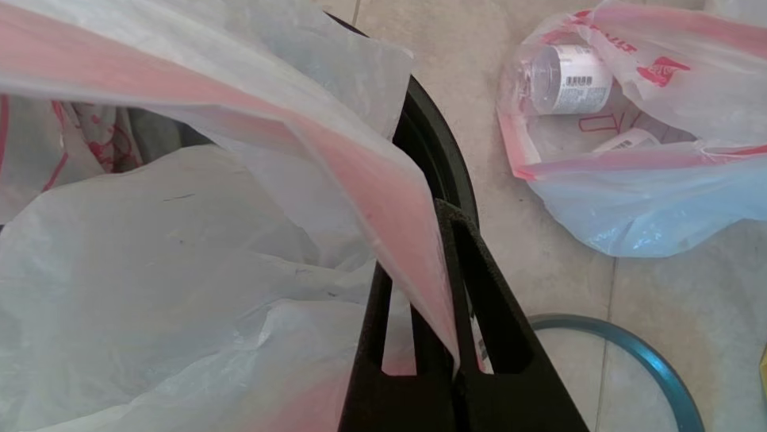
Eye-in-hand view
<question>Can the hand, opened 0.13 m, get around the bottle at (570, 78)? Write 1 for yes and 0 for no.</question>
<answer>1</answer>
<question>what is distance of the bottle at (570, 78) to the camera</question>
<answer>0.452 m</answer>
